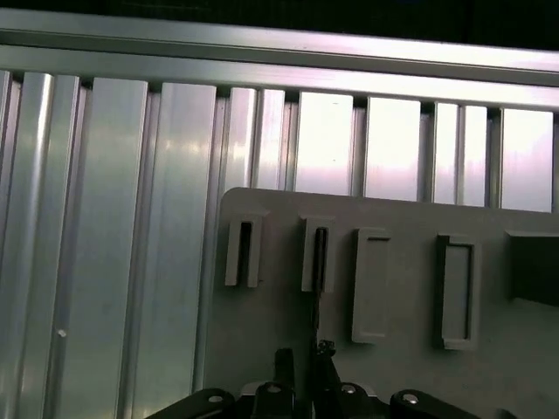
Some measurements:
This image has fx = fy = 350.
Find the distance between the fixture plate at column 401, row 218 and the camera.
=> 189 mm, roughly.
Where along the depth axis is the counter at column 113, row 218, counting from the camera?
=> Somewhere near 191 mm.
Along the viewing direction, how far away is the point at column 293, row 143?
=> It's about 199 mm away.
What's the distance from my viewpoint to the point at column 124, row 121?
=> 194 mm or so.
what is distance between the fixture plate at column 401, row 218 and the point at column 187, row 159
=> About 123 mm, straight-line.
